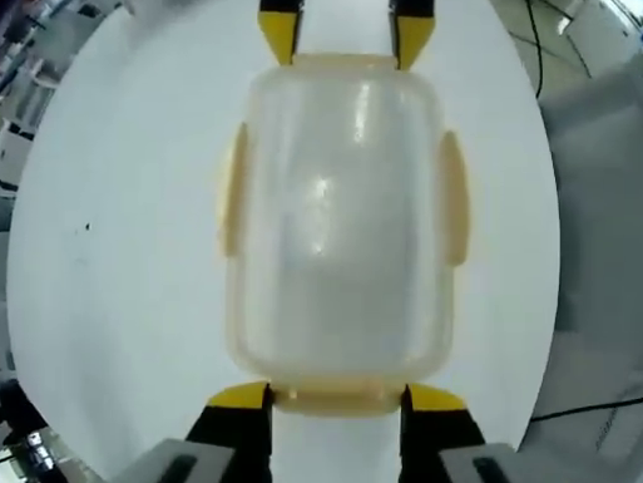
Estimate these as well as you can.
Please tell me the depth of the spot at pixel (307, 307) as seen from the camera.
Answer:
Depth: 6.3 inches.
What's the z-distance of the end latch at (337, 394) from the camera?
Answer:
Roughly 4.1 inches from the viewpoint.
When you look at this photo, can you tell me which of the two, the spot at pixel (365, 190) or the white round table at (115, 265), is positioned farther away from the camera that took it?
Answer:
The white round table at (115, 265), it's more distant.
